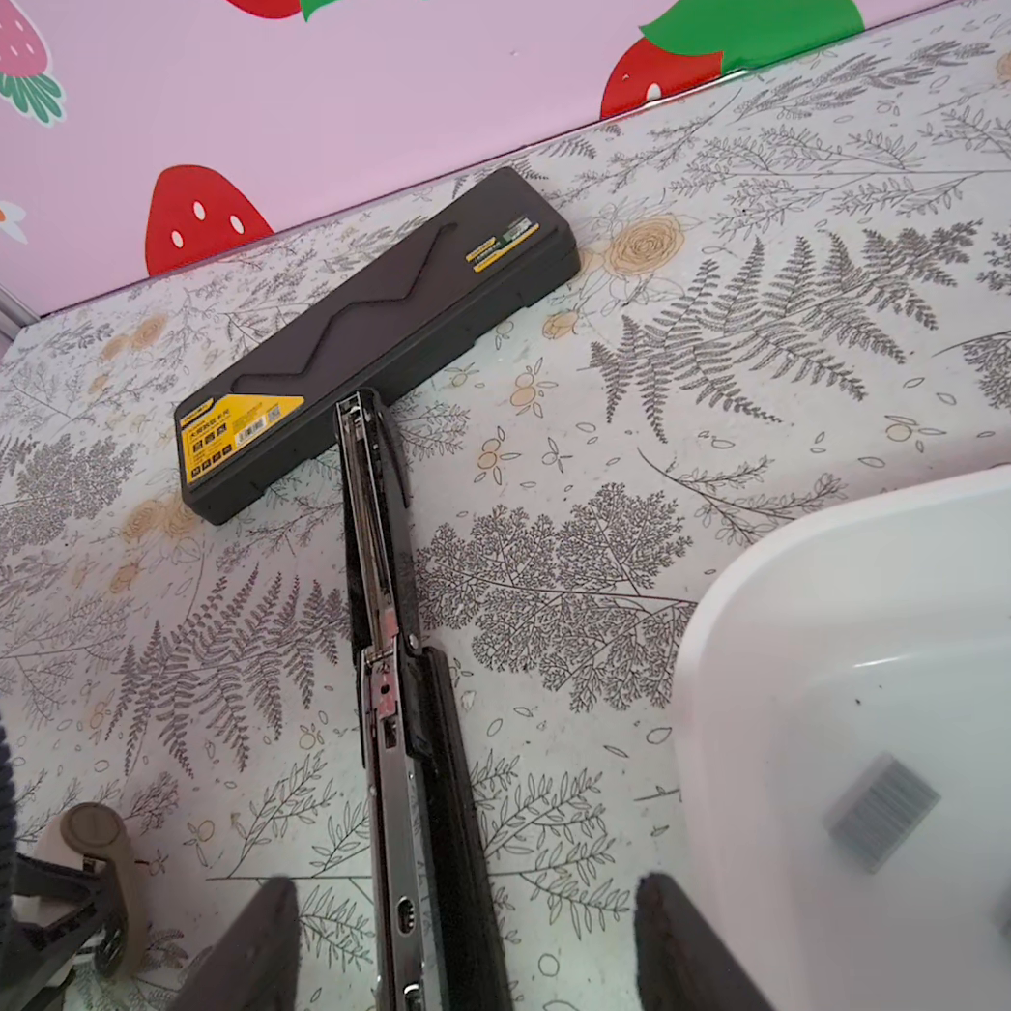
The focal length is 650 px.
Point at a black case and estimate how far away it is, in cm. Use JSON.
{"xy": [462, 272], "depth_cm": 34.5}
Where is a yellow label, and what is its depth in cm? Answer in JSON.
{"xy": [237, 417], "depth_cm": 37.2}
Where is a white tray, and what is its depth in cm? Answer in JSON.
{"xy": [952, 625], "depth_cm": 18.0}
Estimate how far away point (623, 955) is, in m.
0.19
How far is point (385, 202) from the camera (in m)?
0.48
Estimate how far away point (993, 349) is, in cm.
23.2
